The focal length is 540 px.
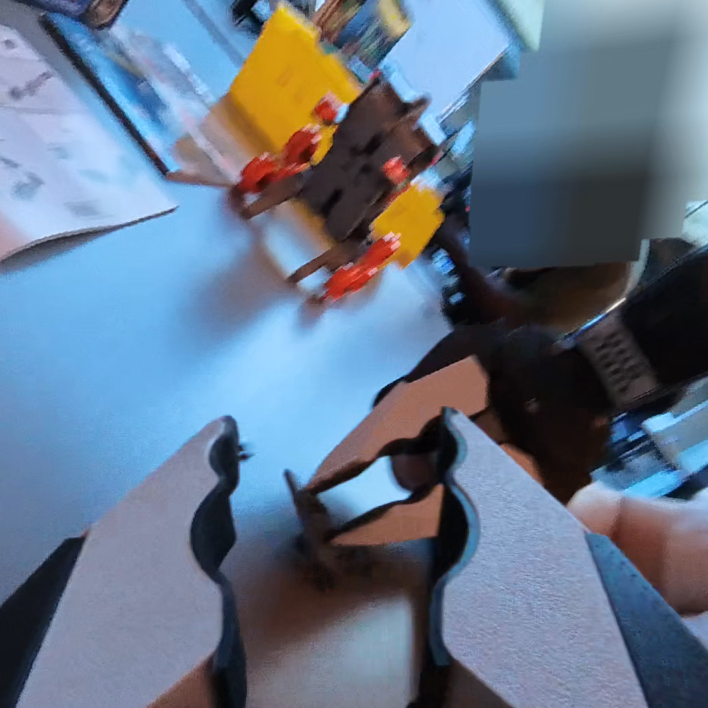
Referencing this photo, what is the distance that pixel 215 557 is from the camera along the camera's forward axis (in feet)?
0.33

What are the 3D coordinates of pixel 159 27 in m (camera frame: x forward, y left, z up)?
(0.639, 0.203, 0.320)

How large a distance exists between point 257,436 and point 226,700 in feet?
0.70

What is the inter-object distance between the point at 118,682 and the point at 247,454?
19.9 cm

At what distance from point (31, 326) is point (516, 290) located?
3.972 ft

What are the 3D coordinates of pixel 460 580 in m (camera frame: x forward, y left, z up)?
(0.077, -0.016, -0.036)

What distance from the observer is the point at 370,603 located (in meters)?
0.25

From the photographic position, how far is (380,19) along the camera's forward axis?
135.4 cm

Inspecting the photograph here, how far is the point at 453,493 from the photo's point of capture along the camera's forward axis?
0.10 meters

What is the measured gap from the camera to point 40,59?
358mm

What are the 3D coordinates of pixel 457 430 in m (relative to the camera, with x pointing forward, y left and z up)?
(0.121, -0.023, -0.019)

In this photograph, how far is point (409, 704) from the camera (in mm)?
225

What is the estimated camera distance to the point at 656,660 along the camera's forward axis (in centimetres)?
6.4

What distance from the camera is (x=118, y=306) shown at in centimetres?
25.8

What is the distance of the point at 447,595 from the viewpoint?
2.94 inches
